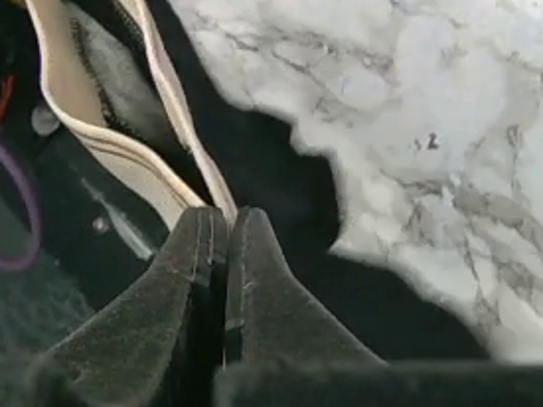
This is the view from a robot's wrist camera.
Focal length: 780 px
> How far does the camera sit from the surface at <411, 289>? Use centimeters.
Roughly 45.4 centimeters.
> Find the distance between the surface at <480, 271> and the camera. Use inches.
About 17.2 inches.
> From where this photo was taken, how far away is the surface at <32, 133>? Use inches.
It's 23.7 inches away.
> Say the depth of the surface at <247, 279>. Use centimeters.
Roughly 10.2 centimeters.
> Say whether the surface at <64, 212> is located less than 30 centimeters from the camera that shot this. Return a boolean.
false
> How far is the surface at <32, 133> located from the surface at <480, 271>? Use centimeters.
About 35.8 centimeters.
